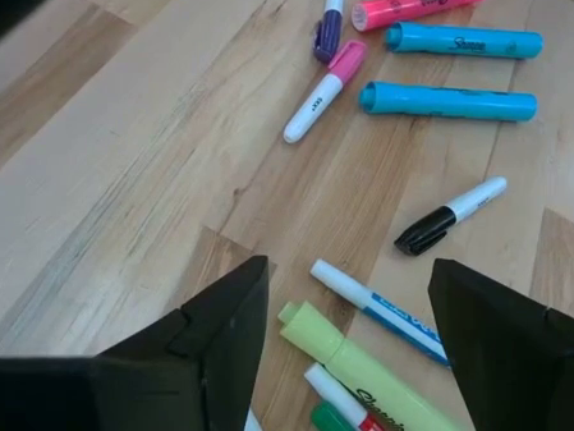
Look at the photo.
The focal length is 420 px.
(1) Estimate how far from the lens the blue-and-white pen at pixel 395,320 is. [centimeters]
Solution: 19 centimetres
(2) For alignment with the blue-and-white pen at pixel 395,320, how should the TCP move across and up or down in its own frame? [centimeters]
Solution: Right: 3 centimetres, then down: 6 centimetres
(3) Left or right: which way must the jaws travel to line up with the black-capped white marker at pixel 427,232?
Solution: Right
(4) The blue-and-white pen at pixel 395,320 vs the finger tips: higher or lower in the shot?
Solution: Lower
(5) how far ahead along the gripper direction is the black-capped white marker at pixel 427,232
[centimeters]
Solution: 10 centimetres
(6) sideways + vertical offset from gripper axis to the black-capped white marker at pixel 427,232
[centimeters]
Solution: Right: 5 centimetres, then down: 3 centimetres
